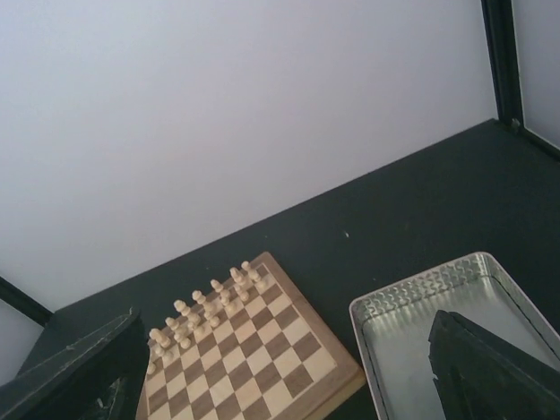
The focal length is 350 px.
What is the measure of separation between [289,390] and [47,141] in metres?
0.633

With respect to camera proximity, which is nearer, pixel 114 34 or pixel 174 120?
pixel 114 34

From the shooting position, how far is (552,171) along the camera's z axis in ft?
1.611

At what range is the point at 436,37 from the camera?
590 mm

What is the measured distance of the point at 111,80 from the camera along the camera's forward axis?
61.0 cm

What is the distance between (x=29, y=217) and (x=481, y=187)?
899 mm

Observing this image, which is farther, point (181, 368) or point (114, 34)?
point (114, 34)

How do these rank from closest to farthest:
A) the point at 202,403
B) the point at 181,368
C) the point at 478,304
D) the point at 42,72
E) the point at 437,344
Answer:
the point at 437,344, the point at 478,304, the point at 202,403, the point at 181,368, the point at 42,72

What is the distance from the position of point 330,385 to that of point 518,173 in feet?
1.342

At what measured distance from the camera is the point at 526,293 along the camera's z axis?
1.269 ft

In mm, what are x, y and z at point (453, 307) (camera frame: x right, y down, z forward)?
(204, 115, 410)

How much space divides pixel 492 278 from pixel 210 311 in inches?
15.72

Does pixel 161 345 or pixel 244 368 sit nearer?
pixel 244 368

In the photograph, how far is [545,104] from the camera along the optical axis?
0.565 metres

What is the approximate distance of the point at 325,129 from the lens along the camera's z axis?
67.7cm

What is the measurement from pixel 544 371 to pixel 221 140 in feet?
2.170

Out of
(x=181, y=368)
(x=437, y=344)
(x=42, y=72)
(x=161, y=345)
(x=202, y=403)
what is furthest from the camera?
(x=42, y=72)

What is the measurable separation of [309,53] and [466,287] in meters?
0.438

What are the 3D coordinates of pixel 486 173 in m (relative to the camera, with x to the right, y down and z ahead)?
(0.323, -0.058, 0.547)

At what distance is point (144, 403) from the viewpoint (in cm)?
49.4

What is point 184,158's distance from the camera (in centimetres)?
70.0

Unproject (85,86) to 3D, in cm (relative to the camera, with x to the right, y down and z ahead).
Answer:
(-34.5, -21.9, 61.5)

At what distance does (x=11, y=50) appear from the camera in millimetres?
577
